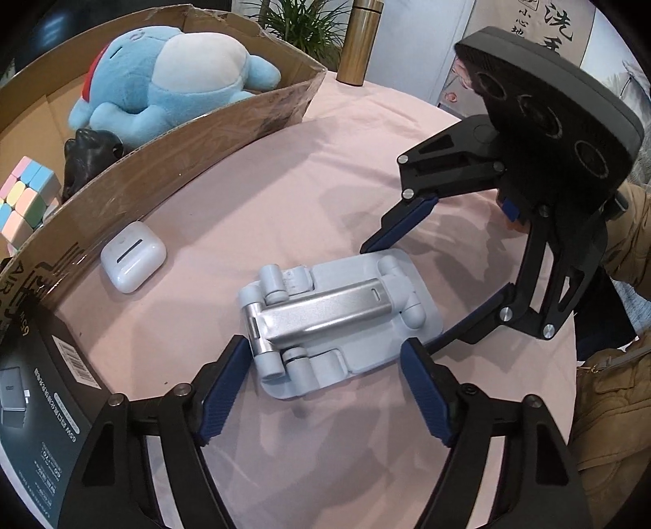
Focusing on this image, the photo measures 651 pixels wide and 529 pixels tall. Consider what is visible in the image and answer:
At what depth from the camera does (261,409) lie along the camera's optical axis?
115 millimetres

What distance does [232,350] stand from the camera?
103 mm

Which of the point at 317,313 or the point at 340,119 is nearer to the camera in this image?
the point at 317,313

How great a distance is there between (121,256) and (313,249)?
137mm

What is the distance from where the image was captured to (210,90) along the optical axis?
155mm

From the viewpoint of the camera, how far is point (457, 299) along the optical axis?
17.3cm

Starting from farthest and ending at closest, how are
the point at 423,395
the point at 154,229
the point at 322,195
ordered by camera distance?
the point at 322,195 → the point at 154,229 → the point at 423,395

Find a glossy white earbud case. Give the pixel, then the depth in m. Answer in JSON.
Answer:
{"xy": [133, 263], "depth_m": 0.125}

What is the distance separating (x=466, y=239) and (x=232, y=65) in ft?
0.919

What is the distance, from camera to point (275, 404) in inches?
4.65

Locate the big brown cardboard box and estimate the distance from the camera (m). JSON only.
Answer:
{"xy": [228, 122], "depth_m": 0.158}

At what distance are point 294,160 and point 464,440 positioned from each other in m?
0.251

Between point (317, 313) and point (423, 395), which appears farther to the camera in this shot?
point (317, 313)

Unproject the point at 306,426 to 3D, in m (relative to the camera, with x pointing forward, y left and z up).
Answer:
(0.116, 0.009, -0.088)

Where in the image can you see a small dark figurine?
[88,159]

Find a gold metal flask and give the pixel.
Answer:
(360,41)

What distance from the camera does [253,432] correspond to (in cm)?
10.8

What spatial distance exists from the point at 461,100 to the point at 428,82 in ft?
0.848

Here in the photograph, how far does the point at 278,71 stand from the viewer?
20.7 cm

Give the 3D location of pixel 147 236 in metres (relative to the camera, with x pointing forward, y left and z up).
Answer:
(0.136, 0.118, 0.021)

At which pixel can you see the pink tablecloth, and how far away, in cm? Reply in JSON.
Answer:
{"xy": [317, 195], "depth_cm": 20.9}

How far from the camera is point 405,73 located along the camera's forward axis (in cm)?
122.6
